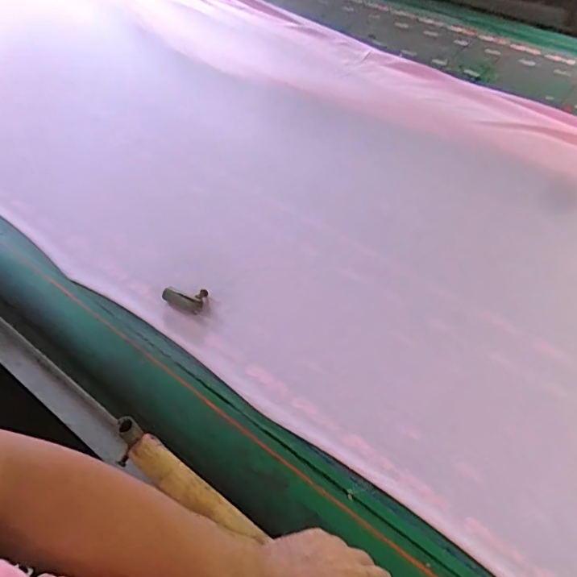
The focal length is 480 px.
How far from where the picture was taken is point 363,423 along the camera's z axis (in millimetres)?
579

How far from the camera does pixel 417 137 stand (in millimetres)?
839

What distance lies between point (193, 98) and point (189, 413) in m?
0.76

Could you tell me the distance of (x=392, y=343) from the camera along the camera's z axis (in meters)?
0.64

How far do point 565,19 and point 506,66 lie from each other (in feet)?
0.75

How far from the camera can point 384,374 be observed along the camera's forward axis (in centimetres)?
61.2

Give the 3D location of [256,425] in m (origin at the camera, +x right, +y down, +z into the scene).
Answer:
(-0.039, 0.167, 0.587)

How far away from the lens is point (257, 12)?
3.586ft

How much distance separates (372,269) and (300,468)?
0.30 metres

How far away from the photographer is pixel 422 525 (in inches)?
20.24

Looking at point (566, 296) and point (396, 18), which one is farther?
point (396, 18)

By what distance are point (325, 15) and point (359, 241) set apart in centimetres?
79.9

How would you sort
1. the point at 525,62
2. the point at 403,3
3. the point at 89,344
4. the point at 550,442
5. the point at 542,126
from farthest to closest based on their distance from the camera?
the point at 403,3
the point at 525,62
the point at 542,126
the point at 89,344
the point at 550,442

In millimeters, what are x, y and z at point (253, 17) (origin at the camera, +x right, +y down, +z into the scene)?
(-80, -617, 1096)

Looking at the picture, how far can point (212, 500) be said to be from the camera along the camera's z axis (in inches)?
19.73

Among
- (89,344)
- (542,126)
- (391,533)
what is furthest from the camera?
(542,126)

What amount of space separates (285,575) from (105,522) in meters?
0.15

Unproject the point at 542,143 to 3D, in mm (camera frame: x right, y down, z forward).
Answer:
(431, -245, 818)

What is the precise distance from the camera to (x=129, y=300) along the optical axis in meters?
0.70

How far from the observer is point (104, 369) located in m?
0.64

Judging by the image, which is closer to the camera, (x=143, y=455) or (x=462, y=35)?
(x=143, y=455)

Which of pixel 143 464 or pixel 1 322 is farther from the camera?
pixel 1 322

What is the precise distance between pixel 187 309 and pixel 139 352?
9.2 cm
